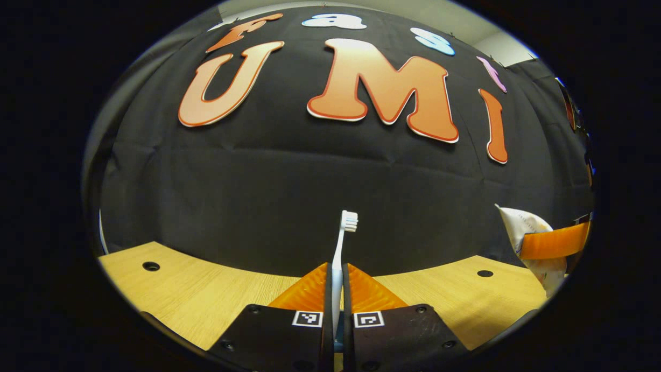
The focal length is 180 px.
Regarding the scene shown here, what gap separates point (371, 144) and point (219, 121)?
1.142ft

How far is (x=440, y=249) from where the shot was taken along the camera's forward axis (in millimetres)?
354

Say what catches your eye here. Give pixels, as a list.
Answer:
- white plastic toothbrush (338,260)

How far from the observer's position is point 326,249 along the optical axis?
334 mm

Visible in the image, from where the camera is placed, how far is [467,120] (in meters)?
0.341

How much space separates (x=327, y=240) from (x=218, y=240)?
0.834ft

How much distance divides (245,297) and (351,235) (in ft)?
0.864

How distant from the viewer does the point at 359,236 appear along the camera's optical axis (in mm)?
338

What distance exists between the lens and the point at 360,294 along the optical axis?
7.6 cm

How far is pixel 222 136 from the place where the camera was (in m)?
0.314

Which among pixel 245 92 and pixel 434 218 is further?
pixel 434 218

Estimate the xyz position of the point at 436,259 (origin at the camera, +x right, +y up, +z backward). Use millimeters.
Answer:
(284, -222, -358)

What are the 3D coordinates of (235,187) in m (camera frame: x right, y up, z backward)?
(-0.197, -0.003, -0.319)

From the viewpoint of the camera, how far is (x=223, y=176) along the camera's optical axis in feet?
1.039

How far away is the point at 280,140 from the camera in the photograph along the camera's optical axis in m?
0.323

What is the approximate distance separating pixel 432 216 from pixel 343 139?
0.960ft

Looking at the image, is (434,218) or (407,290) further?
(434,218)
